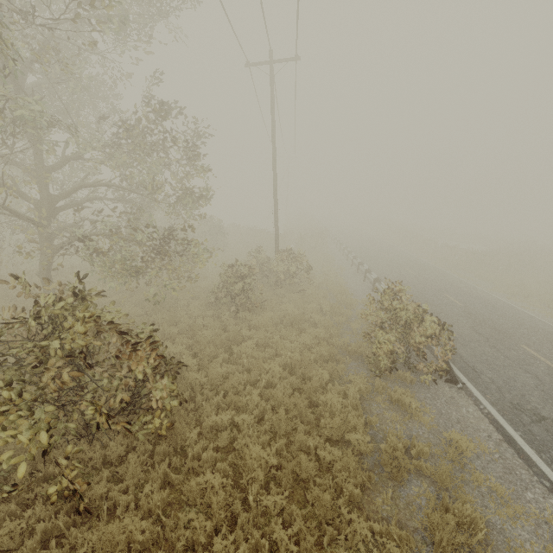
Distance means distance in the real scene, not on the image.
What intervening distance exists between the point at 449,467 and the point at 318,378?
361cm

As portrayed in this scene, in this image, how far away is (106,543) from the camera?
400cm

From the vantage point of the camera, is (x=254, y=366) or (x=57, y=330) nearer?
(x=57, y=330)

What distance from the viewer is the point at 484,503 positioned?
521 cm

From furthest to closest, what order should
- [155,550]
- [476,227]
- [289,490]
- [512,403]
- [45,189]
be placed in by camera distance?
[476,227] > [45,189] > [512,403] > [289,490] > [155,550]

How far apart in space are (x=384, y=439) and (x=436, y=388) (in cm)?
303

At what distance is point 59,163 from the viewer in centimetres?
1038

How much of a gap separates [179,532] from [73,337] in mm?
3487

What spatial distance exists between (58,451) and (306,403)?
17.3ft

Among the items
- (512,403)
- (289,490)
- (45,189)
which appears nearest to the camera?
(289,490)

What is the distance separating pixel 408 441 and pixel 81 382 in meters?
6.94

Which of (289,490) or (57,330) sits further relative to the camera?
(289,490)

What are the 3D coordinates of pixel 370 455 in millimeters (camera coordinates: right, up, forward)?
(2049, -3918, 6043)

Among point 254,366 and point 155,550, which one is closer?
point 155,550

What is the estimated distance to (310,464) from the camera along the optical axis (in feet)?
17.7

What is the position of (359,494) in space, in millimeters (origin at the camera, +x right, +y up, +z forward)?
(1550, -4056, 5141)

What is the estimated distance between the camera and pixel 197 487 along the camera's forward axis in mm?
4848

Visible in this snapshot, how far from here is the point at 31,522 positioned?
4.33m

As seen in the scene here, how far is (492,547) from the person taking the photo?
454cm

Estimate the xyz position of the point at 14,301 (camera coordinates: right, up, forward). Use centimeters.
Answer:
(-1149, -108, 1212)

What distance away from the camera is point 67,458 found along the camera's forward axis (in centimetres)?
463

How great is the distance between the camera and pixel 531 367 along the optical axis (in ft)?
30.7
